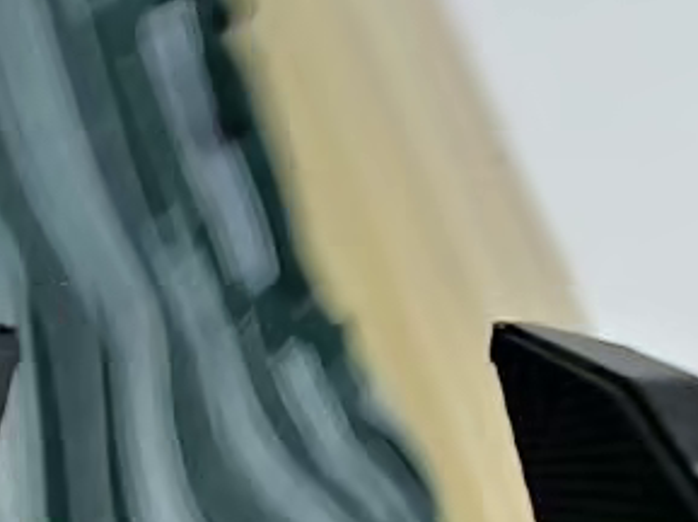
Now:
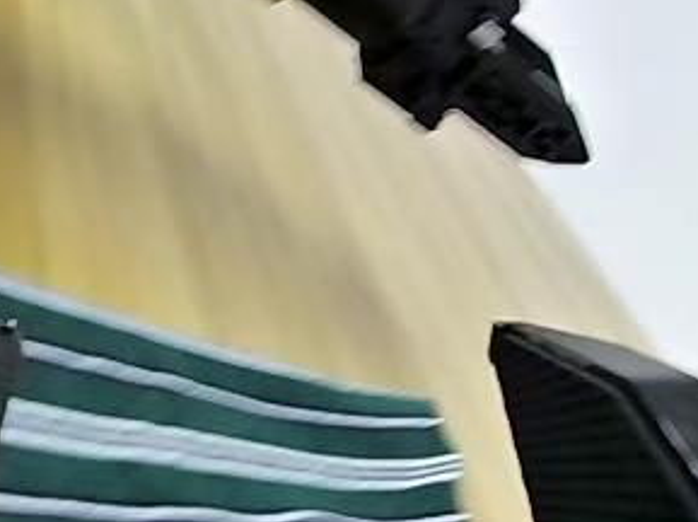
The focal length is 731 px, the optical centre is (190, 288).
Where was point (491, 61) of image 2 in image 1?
out of view
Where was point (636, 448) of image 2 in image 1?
on the gripper
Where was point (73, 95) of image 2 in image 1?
out of view
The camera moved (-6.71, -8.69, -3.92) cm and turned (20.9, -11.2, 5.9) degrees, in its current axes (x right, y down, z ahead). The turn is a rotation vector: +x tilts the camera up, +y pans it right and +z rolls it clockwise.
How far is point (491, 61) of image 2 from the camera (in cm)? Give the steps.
In image 1: out of view, so can't triangulate
Depth by eye ≈ 28.7 cm
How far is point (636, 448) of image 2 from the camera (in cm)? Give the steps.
In image 1: it moves with the camera, so can't triangulate
Depth by eye ≈ 6.6 cm
